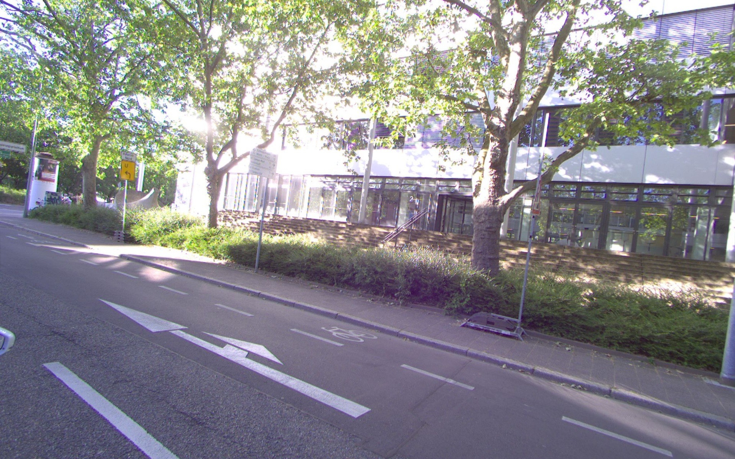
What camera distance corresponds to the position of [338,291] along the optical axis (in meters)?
9.86

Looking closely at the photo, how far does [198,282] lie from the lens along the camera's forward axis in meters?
9.55

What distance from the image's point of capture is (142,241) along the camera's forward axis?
15.1m

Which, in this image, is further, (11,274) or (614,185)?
(614,185)

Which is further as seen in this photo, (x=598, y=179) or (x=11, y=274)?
(x=598, y=179)

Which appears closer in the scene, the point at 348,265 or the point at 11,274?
the point at 11,274

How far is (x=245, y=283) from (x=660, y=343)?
8774 mm

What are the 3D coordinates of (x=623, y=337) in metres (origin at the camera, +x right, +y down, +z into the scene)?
(4.52, 1.68, 6.71)

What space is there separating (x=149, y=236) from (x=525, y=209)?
18144 millimetres

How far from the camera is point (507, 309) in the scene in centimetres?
778

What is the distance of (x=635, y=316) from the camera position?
23.4ft

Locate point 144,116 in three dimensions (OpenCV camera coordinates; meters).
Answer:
(-12.39, -6.53, 20.83)

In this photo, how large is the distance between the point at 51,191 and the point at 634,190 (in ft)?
124

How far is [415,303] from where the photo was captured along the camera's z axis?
28.9 ft

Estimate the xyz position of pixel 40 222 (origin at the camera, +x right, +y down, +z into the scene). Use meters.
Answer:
(-17.68, -0.90, 20.30)

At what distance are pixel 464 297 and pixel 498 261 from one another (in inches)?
49.5

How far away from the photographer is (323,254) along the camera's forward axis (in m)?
11.1

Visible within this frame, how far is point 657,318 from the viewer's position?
7.02 metres

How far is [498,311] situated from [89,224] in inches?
721

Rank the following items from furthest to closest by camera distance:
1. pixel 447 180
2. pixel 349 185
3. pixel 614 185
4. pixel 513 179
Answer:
pixel 349 185 > pixel 447 180 > pixel 614 185 > pixel 513 179

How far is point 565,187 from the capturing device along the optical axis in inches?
913

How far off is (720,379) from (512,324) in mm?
3099

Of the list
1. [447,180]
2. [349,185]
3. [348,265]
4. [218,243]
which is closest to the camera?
[348,265]
